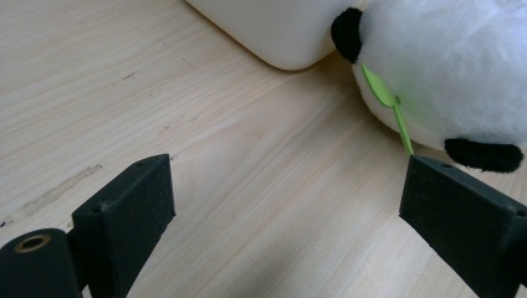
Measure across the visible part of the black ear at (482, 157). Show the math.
Real size ≈ 1.4 cm
Endpoints: (481, 169), (484, 144)
Apparent size = sqrt((484 - 481)^2 + (169 - 144)^2) = 25 px
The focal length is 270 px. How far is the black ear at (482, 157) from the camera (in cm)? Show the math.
Depth = focal length * real size / apparent size = 270 * 1.4 / 25 = 15.1 cm
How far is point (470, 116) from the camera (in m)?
0.135
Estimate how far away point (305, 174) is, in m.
0.185
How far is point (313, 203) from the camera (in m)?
0.175
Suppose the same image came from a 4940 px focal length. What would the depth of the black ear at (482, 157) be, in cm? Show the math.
Depth = focal length * real size / apparent size = 4940 * 1.4 / 25 = 276.6 cm
